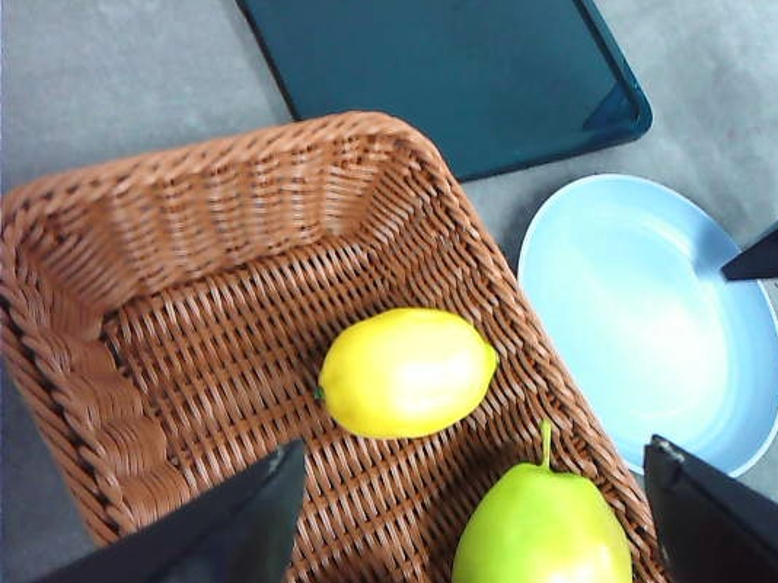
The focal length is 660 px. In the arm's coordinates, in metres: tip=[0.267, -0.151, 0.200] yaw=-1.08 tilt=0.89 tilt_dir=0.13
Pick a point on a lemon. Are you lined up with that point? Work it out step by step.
Lemon: pixel (408, 370)
Going straight down, the gripper lands at: (306, 562)
Offset right in the image ≈ 0.023 m
Offset up in the image ≈ 0.069 m
Image right, in the arm's axes = (cos(yaw), sin(yaw)) = (cos(-1.08), sin(-1.08)) = (0.471, -0.882)
Image up, in the arm's axes = (-sin(yaw), cos(yaw)) = (0.882, 0.471)
Move = offset right × image right + offset up × image up = 0.023 × (0.471, -0.882) + 0.069 × (0.882, 0.471) = (0.072, 0.012) m
Target = tip + move = (0.267, -0.151) + (0.072, 0.012) = (0.339, -0.139) m
Length of the move = √(0.072² + 0.012²) = 0.073 m
Lined up (within 0.02 m)? 0.073 ≥ 0.02, so no
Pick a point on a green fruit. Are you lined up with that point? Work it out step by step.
Green fruit: pixel (542, 572)
Going straight down, the gripper lands at: (306, 562)
Offset right in the image ≈ 0.081 m
Offset up in the image ≈ -0.007 m
Image right, in the arm's axes = (cos(yaw), sin(yaw)) = (cos(-1.08), sin(-1.08)) = (0.471, -0.882)
Image up, in the arm's axes = (-sin(yaw), cos(yaw)) = (0.882, 0.471)
Move = offset right × image right + offset up × image up = 0.081 × (0.471, -0.882) + (-0.007) × (0.882, 0.471) = (0.032, -0.075) m
Target = tip + move = (0.267, -0.151) + (0.032, -0.075) = (0.299, -0.226) m
Length of the move = √(0.032² + (-0.075)²) = 0.082 m
Lined up (within 0.02 m)? 0.082 ≥ 0.02, so no
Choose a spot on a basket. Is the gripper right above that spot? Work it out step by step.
Basket: pixel (190, 223)
Going straight down, the gripper lands at: (306, 562)
Offset right in the image ≈ -0.070 m
Offset up in the image ≈ 0.132 m
Image right, in the arm's axes = (cos(yaw), sin(yaw)) = (cos(-1.08), sin(-1.08)) = (0.471, -0.882)
Image up, in the arm's axes = (-sin(yaw), cos(yaw)) = (0.882, 0.471)
Move = offset right × image right + offset up × image up = -0.070 × (0.471, -0.882) + 0.132 × (0.882, 0.471) = (0.083, 0.124) m
Target = tip + move = (0.267, -0.151) + (0.083, 0.124) = (0.350, -0.027) m
Length of the move = √(0.083² + 0.124²) = 0.149 m
Lined up (within 0.02 m)? 0.149 ≥ 0.02, so no
